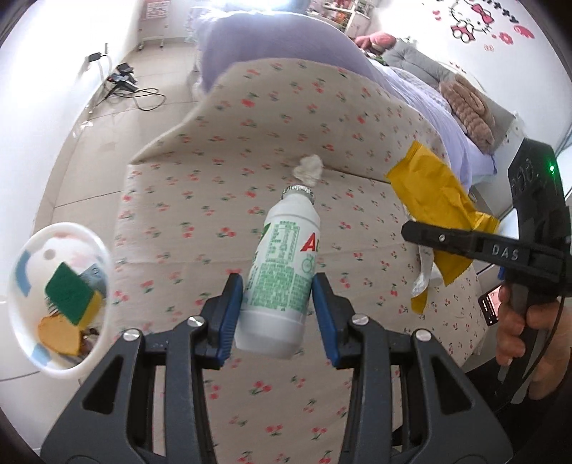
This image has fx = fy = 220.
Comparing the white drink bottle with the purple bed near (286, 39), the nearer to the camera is the white drink bottle.
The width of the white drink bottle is 3.5 cm.
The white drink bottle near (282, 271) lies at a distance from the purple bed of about 27.2 cm.
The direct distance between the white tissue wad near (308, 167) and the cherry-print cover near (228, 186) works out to 11.1 cm.
